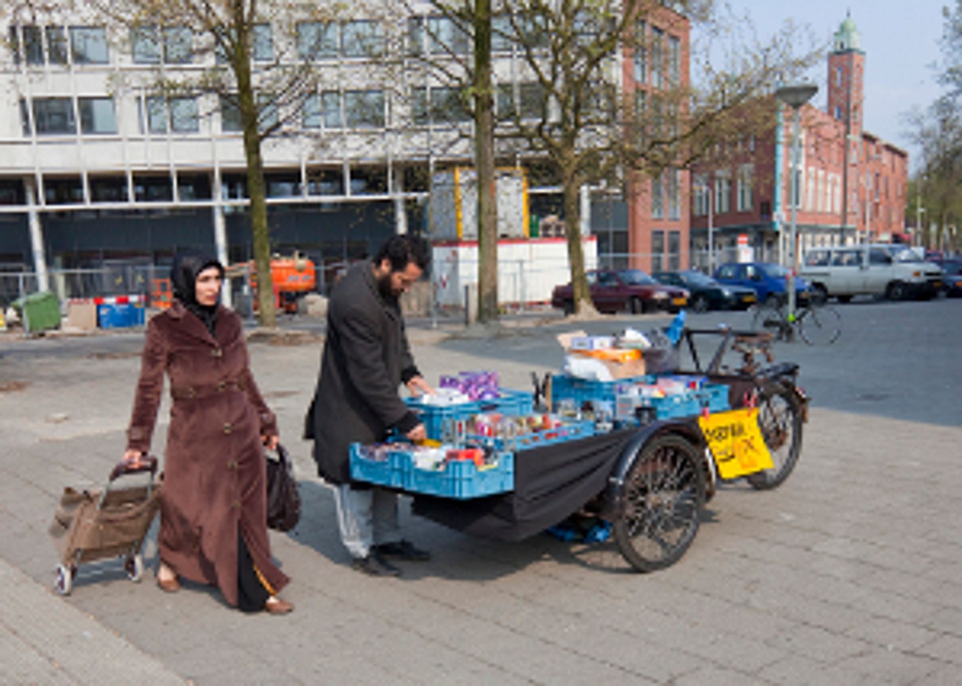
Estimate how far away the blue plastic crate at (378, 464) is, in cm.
429.7
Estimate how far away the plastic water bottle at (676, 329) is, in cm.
573.4
